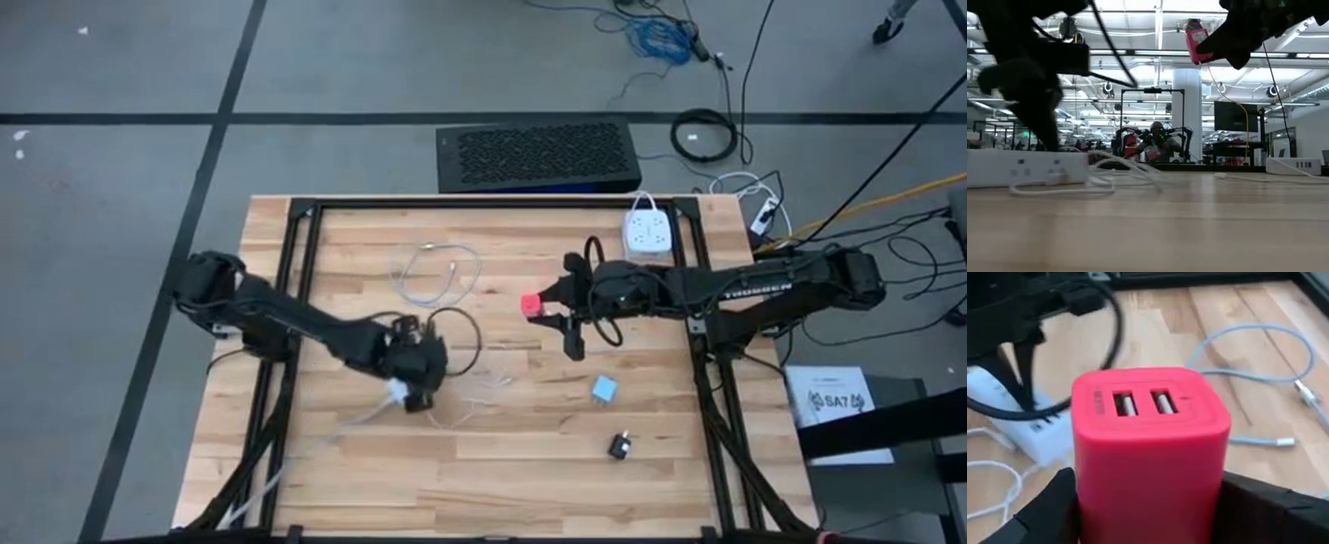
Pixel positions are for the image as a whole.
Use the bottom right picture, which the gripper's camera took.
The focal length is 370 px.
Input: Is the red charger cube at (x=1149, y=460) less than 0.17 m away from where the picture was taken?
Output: yes
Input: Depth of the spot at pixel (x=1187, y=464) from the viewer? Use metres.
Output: ~0.080 m
